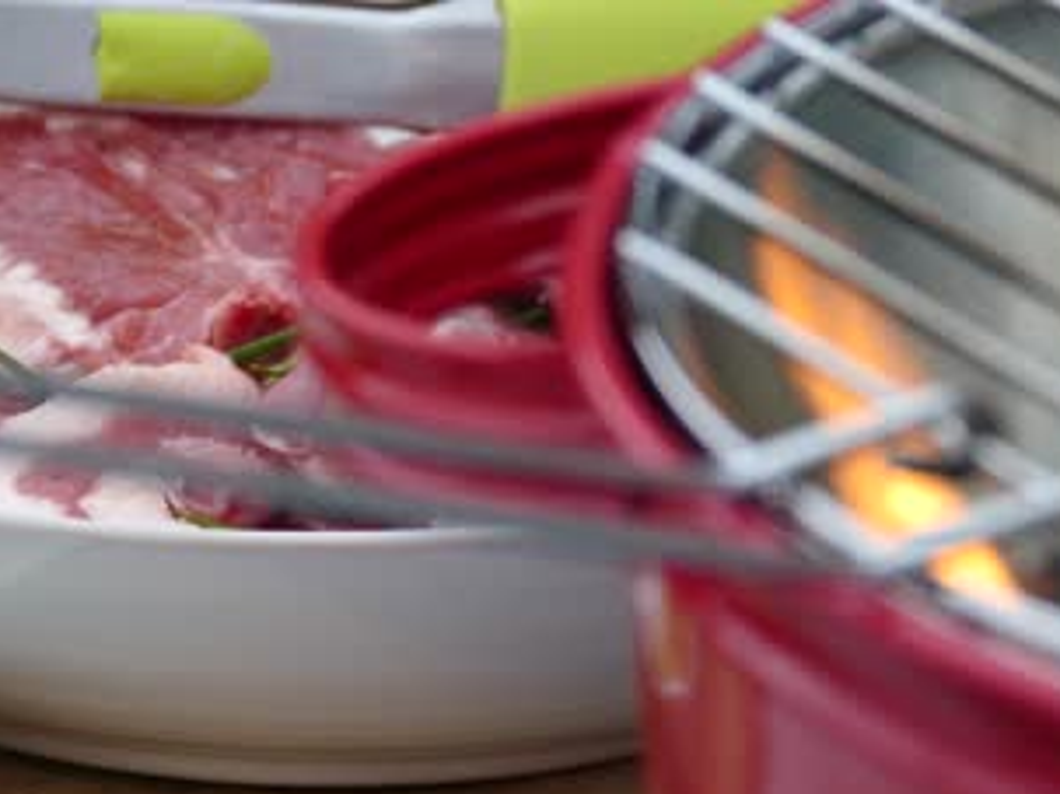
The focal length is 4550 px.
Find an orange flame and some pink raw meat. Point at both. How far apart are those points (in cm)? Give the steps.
Orange flame: pixel (827, 397), depth ≈ 60.5 cm
Pink raw meat: pixel (117, 229), depth ≈ 92.1 cm
Offset across the image ≈ 11.4 cm
Depth offset = 92.1 - 60.5 = 31.6 cm
Distance = sqrt(offset across the image^2 + depth offset^2) = sqrt(11.4^2 + 31.6^2) = 33.6 cm
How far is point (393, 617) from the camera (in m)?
0.781
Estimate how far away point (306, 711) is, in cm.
79.7
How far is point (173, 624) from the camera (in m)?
0.784
